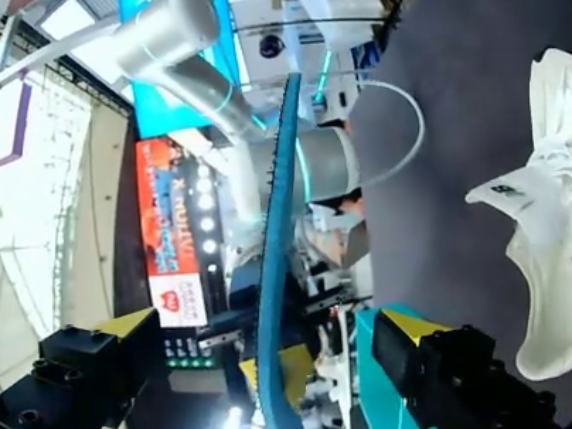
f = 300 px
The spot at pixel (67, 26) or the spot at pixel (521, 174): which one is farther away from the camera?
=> The spot at pixel (67, 26).
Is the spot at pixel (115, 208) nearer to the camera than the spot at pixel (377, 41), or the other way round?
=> The spot at pixel (377, 41).
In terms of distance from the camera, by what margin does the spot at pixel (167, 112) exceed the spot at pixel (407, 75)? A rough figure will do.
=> Approximately 1.0 metres.
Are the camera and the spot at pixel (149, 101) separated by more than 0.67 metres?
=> Yes.
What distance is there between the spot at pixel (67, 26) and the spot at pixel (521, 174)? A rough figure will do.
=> Approximately 3.5 metres.
